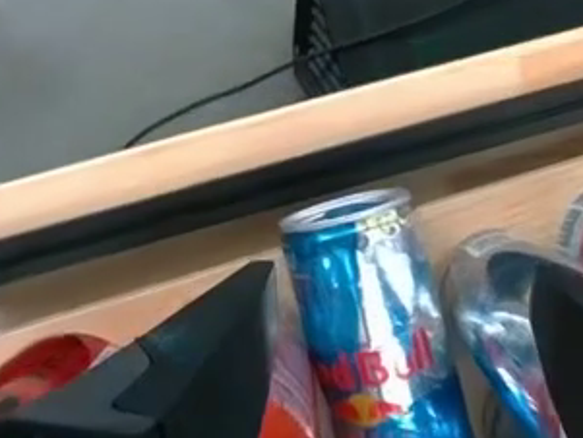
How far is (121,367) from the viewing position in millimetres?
70

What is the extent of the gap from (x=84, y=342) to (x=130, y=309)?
2.2 cm

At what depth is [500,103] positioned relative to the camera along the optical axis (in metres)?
0.283

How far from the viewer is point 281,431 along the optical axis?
0.172 meters

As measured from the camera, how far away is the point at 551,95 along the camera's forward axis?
28.1 cm

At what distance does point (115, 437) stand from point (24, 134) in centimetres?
117.5

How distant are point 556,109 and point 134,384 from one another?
0.264 m

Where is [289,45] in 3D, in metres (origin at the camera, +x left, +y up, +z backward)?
(0.002, 0.305, -1.092)

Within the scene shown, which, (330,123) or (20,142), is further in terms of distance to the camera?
(20,142)

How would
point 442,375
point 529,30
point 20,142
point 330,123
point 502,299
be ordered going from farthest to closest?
1. point 20,142
2. point 529,30
3. point 330,123
4. point 442,375
5. point 502,299

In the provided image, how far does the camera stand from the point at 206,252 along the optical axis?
0.307m

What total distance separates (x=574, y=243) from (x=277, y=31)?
925mm

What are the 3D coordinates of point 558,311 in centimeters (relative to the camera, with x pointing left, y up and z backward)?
(-4.0, -1.4, -9.2)

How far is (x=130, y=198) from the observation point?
11.90 inches

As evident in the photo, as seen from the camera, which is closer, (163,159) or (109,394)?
(109,394)

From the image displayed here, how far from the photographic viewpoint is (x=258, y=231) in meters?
0.301

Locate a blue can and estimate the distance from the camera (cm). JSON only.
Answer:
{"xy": [372, 349], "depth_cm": 21.9}

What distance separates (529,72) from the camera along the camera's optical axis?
0.292 metres
